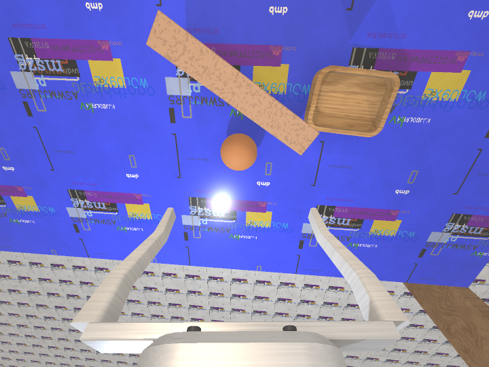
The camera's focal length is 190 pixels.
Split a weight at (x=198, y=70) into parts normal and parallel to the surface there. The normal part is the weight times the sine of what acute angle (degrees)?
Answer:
90°
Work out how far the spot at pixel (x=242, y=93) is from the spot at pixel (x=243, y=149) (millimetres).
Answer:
107 mm
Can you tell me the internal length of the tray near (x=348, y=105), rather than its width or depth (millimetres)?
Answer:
112 mm
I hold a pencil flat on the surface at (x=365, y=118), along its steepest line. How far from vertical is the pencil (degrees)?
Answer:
90°
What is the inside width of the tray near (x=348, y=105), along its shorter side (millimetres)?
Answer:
83 mm
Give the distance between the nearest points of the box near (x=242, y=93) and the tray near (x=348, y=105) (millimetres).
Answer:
10 mm
